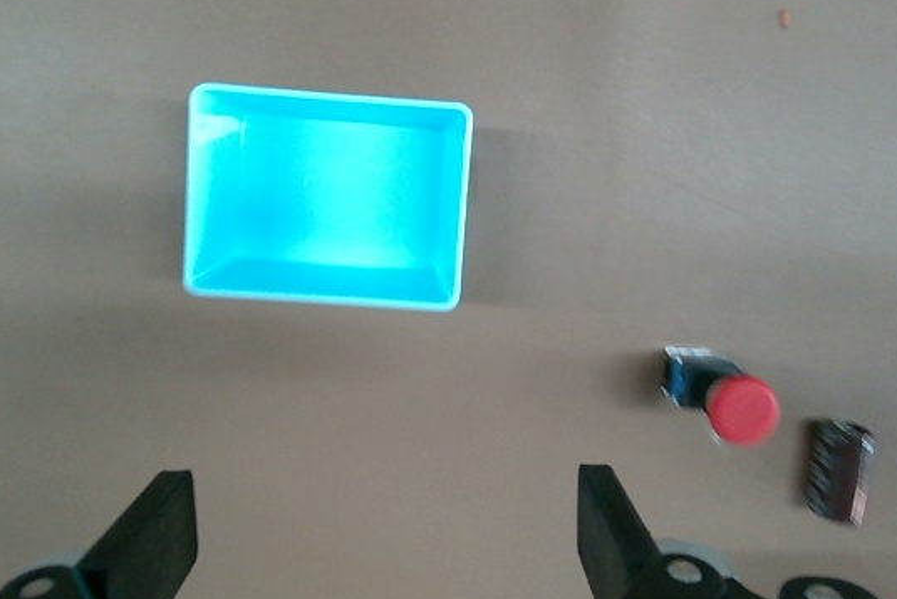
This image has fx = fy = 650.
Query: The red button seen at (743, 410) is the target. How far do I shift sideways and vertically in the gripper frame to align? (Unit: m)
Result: Move 0.182 m to the right and 0.050 m down.
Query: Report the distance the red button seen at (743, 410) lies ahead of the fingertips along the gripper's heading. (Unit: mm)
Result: Around 189 mm forward.
